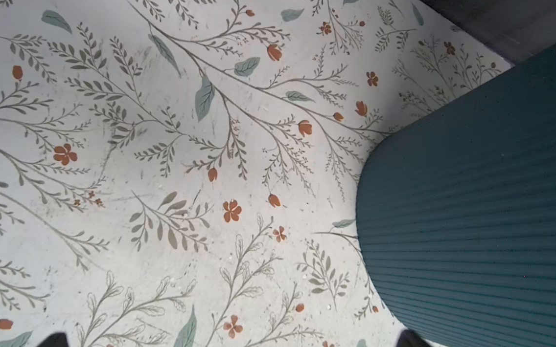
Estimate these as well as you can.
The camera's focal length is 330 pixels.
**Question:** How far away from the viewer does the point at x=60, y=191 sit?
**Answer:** 8.1 inches

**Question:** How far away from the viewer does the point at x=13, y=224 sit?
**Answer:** 7.4 inches

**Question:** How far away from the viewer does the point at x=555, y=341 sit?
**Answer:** 8.0 inches

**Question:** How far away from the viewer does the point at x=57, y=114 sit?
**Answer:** 8.4 inches

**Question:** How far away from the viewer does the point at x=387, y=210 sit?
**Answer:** 11.3 inches

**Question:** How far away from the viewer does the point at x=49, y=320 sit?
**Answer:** 7.4 inches

